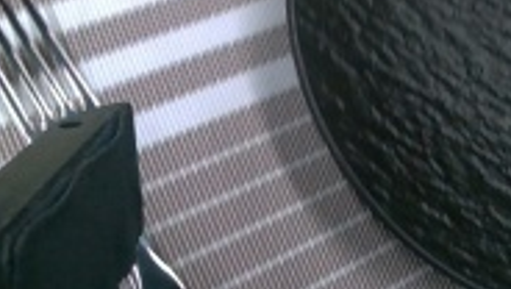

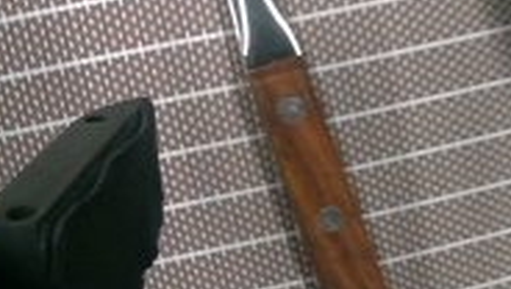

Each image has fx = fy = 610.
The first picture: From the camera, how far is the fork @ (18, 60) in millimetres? Approximately 197mm.
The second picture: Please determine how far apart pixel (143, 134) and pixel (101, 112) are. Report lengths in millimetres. Approximately 8mm.
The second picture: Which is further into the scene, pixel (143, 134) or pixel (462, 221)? Pixel (462, 221).
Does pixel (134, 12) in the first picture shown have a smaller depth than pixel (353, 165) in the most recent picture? Nope.
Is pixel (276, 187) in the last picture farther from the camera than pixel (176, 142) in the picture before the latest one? Nope.
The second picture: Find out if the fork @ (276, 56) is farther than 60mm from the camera Yep.
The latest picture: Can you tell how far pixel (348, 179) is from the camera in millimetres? Approximately 144mm.
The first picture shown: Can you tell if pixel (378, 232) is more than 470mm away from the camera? Nope.
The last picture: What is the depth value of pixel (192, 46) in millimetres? Approximately 143mm.
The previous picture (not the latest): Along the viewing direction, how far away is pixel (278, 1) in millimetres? Approximately 215mm.
